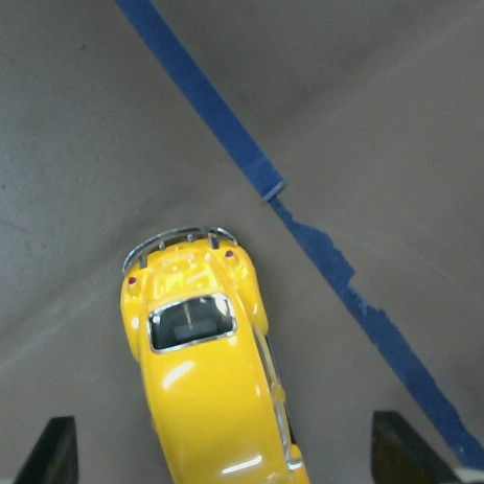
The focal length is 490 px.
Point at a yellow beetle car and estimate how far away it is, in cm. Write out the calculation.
Pixel: (196, 321)
Endpoints: (145, 391), (270, 358)
Span in the image = √((270 − 145)² + (391 − 358)²) = 129 px
Actual span ≈ 4.1 cm
Depth = focal length × actual span ÷ span in the image = 490 × 4.1 ÷ 129 = 15.6 cm
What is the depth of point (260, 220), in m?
0.179
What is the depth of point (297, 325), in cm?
18.2
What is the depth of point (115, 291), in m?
0.185
